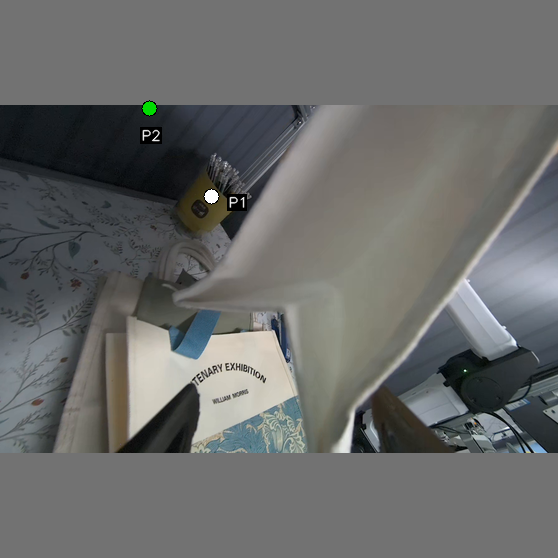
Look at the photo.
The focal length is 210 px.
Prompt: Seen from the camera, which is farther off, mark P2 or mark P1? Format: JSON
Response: {"answer": "mark P1"}

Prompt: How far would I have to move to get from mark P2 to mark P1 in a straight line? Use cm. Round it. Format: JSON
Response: {"answer_cm": 18}

